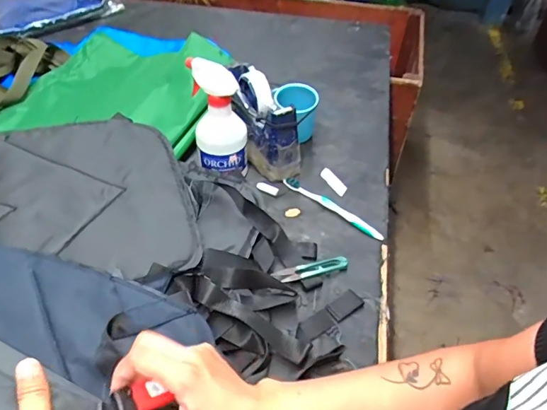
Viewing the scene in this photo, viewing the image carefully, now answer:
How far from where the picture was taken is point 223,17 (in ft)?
3.481

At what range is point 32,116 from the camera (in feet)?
2.464

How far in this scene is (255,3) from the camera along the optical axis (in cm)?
174.5

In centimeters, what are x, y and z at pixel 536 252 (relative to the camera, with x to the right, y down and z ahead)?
(102.9, 18.4, 167.9)

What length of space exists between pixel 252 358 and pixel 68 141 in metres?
0.399

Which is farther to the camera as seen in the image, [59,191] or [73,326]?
[59,191]

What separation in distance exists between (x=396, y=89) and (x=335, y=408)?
109.0 cm

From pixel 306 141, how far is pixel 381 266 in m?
0.296

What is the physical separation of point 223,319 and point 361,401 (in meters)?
0.183

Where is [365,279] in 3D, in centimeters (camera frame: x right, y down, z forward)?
(12.0, 9.7, 55.0)

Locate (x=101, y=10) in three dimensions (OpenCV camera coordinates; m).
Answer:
(-0.459, -0.520, 1.099)

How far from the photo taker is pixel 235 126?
62.5 centimetres

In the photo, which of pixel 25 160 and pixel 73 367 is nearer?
pixel 73 367

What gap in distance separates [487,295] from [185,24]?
4.387 ft

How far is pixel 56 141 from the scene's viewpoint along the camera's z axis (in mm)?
587

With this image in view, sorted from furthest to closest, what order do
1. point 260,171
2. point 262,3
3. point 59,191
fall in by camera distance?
point 262,3, point 260,171, point 59,191

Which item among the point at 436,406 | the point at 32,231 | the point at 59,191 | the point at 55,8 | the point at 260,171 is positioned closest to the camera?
the point at 436,406

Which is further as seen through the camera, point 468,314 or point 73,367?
point 468,314

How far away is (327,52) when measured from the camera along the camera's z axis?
3.316ft

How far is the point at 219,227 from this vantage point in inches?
22.57

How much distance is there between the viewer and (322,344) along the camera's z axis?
0.487 metres

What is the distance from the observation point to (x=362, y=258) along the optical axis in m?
0.574

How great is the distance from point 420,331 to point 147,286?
116.3 cm
